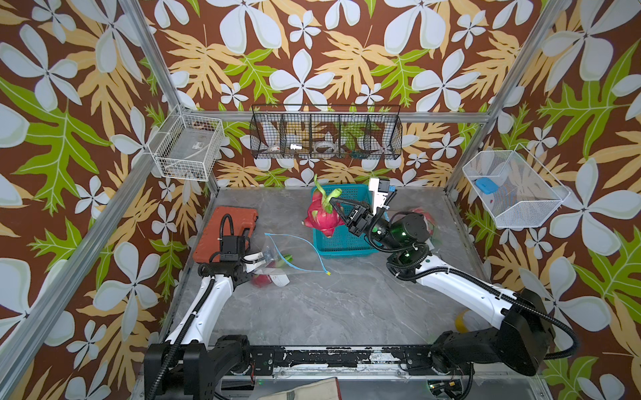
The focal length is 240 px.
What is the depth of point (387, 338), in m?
0.807
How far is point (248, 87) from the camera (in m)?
0.875
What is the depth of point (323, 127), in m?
0.962
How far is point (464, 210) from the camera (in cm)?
113.5
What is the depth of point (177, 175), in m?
0.809
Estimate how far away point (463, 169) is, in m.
0.900
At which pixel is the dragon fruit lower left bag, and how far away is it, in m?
(262, 280), 0.825 m
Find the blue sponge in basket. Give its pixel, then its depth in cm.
(485, 184), 87.5 cm
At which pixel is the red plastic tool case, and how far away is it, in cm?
(242, 219), 103.5 cm
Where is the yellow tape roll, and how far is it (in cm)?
(461, 326), 78.5 cm
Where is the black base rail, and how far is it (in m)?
(268, 359), 0.756 m
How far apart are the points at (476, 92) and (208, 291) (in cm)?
107.4
